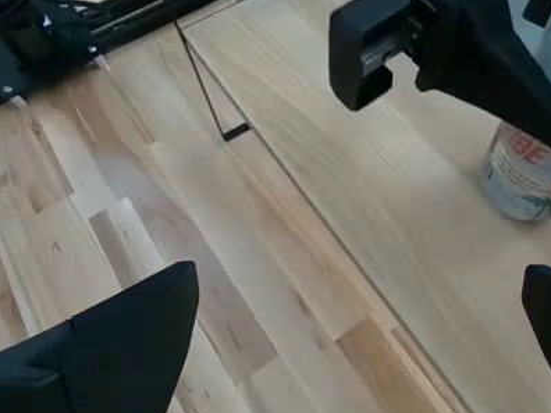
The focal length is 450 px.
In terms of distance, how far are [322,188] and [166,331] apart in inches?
8.23

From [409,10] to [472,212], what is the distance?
0.456ft

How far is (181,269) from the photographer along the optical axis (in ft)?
0.333

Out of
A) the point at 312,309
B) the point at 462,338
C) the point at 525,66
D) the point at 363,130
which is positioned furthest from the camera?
the point at 312,309

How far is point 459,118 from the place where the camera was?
0.298m

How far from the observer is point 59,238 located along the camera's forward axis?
1.575 feet

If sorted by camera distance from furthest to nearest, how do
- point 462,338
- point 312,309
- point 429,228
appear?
1. point 312,309
2. point 429,228
3. point 462,338

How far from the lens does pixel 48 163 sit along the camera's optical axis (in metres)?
0.531

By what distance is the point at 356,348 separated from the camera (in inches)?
14.90

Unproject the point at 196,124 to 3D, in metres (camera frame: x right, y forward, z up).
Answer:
(-0.087, 0.528, 0.094)

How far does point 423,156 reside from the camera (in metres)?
0.288

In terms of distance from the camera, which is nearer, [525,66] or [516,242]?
[525,66]

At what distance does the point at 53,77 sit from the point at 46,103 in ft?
0.109

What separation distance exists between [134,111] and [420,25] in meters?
0.438

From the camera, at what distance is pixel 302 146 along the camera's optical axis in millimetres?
308

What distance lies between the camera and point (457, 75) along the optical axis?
194 millimetres

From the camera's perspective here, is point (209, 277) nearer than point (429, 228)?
No

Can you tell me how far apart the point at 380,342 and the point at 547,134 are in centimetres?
25.0

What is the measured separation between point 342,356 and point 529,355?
181 mm

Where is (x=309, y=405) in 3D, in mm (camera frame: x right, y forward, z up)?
(28, 364, -161)

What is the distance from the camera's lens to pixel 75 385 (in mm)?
65

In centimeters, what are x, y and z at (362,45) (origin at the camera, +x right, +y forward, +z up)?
(3.3, 16.7, 6.1)

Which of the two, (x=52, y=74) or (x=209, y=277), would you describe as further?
(x=52, y=74)
